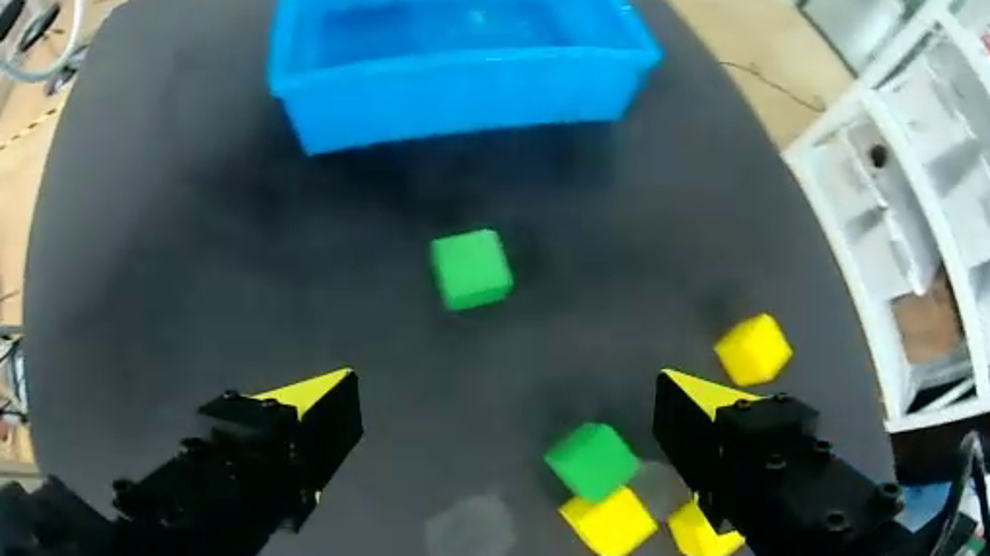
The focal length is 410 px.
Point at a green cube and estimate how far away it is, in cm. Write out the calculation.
Position in the image: (469, 267)
Endpoints: (435, 280), (506, 259)
Span in the image = sqrt((506 - 435)^2 + (280 - 259)^2) = 74 px
Actual span ≈ 3.5 cm
Depth = focal length * actual span / span in the image = 410 * 3.5 / 74 = 19.4 cm
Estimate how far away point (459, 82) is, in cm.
21.0
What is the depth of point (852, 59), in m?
1.942
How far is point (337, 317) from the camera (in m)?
0.196
